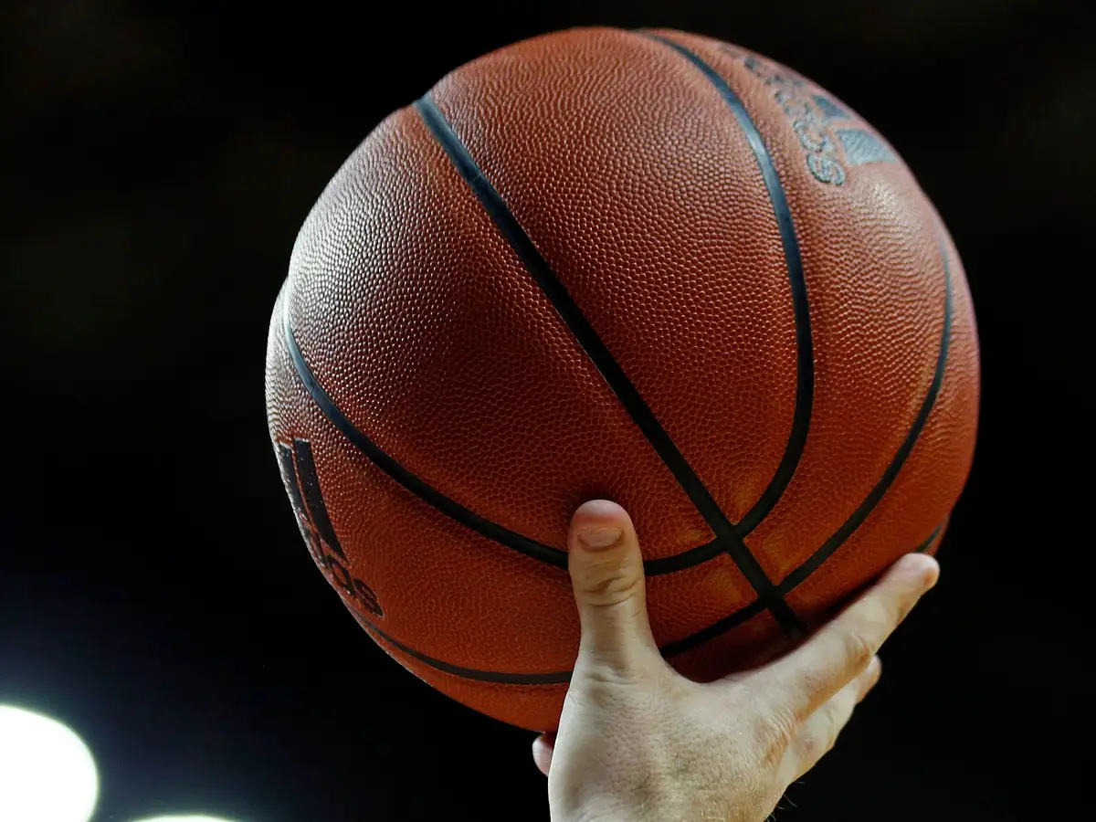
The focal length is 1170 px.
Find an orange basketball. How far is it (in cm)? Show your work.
Position in the image: (617, 357)
Opposite edges: (278, 456), (957, 258)
Apparent span = √((957 − 278)² + (456 − 258)²) = 707 px
Physical span ≈ 24.0 cm
Distance = focal length × physical span / apparent span = 1170 × 24.0 / 707 = 39.7 cm
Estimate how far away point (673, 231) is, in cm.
37.9
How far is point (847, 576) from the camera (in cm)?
41.8
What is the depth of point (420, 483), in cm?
39.7
